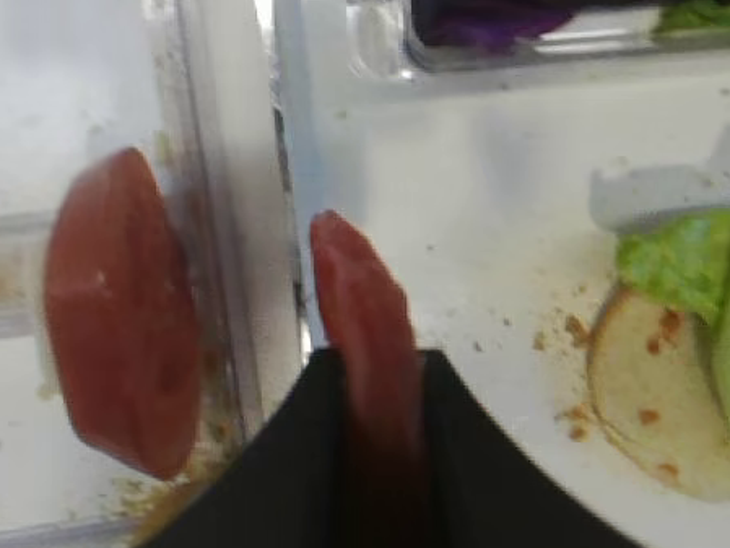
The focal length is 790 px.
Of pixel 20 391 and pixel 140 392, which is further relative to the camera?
pixel 20 391

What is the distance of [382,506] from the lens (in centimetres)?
10.0

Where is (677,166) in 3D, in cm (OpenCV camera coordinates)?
(9.5, -3.3, 24.1)

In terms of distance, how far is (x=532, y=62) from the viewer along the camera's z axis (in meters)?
0.231

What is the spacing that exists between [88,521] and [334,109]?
0.500 feet

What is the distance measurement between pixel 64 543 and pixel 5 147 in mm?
127

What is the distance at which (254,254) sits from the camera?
0.794 ft

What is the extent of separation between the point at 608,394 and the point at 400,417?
16.7cm

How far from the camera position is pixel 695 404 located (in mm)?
249

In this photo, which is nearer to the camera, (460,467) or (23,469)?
(460,467)

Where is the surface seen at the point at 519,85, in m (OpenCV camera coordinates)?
(0.046, -0.056, 0.233)

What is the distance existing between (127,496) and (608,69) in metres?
0.200

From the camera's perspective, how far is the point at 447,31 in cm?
21.9

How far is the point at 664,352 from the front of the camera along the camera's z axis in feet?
0.804

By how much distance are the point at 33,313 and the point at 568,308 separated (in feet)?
0.540

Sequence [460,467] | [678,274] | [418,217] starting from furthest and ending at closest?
[418,217], [678,274], [460,467]

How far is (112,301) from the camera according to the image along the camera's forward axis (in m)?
0.169

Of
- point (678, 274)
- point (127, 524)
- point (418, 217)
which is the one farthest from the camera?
point (127, 524)

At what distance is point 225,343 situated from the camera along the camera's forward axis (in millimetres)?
247

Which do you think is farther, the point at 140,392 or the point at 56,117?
the point at 56,117

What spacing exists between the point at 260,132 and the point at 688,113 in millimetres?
129

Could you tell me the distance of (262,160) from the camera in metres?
0.236

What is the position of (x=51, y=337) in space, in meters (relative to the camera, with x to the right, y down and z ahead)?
(-0.067, 0.013, 0.174)
